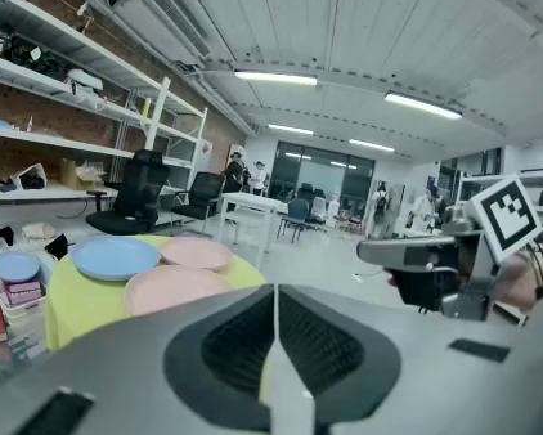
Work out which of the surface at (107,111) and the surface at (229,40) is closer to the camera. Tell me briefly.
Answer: Looks like the surface at (107,111).
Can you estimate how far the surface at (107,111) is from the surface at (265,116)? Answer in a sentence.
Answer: They're about 375 cm apart.
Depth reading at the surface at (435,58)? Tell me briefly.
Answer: Maybe 139 cm.
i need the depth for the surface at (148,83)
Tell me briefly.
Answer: Looks like 160 cm.
